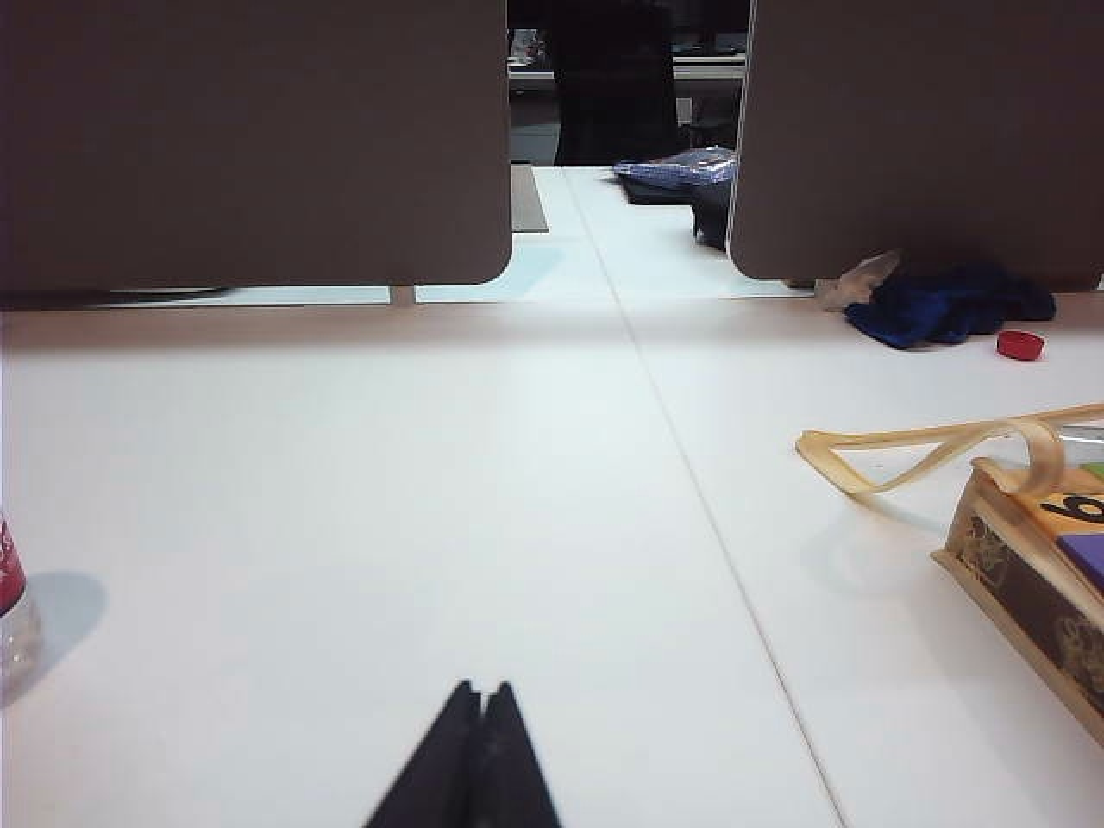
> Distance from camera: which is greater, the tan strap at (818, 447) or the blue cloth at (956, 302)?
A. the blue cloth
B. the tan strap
A
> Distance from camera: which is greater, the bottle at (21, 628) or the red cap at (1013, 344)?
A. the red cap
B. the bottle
A
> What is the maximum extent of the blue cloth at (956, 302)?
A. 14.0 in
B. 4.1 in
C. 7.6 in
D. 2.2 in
C
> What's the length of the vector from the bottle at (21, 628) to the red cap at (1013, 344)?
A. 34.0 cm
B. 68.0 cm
B
